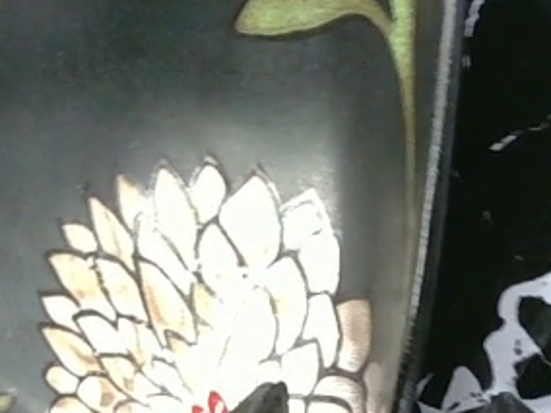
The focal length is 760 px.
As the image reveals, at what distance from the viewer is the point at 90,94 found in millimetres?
189

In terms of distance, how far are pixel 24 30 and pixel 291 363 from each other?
10.2cm

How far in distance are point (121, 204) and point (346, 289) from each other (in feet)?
0.219

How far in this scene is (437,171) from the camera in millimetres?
128

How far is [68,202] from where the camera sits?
0.205m

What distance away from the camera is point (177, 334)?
191 millimetres

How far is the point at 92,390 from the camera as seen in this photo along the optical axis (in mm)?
219

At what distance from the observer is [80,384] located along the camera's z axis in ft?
0.728

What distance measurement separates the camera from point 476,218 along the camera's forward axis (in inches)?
5.49

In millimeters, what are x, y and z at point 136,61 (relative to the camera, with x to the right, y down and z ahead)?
(-29, -31, 177)

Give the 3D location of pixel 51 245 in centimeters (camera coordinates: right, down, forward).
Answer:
(-5.9, 1.1, 21.3)

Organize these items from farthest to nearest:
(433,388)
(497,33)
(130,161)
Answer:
1. (130,161)
2. (433,388)
3. (497,33)

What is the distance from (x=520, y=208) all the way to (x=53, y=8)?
0.388 ft

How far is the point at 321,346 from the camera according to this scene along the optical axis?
159 millimetres

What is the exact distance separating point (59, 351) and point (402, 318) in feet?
0.398

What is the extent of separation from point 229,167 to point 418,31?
0.054 m

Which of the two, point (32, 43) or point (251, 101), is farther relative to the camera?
point (32, 43)

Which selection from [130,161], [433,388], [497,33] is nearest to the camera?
[497,33]

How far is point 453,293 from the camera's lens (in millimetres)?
147

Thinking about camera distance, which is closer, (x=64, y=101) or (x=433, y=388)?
(x=433, y=388)

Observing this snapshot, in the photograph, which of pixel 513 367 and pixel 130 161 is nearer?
pixel 513 367

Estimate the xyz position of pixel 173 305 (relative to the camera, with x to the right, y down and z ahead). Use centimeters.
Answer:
(-2.4, 2.4, 18.9)

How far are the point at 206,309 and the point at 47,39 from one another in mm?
74
